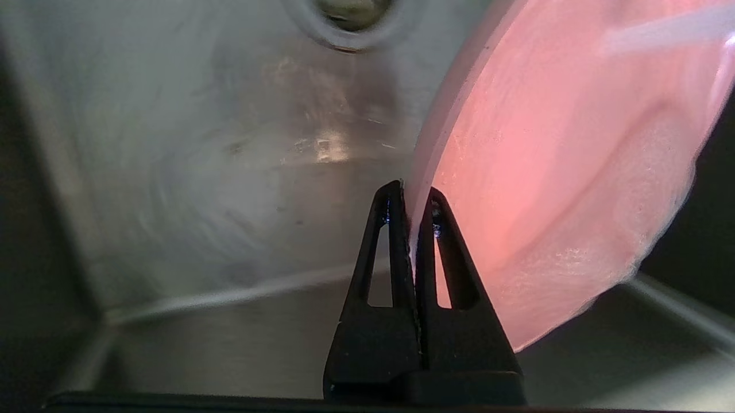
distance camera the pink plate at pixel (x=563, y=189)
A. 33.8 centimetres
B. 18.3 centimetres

B. 18.3 centimetres

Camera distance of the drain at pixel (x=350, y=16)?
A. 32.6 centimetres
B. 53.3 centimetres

A. 32.6 centimetres

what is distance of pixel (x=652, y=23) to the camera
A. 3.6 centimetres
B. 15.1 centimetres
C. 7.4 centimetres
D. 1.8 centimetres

B. 15.1 centimetres

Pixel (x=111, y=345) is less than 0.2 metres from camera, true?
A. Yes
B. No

B. No

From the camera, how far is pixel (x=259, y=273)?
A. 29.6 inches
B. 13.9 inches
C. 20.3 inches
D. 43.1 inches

B. 13.9 inches

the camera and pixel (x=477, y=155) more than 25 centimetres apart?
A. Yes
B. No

B. No

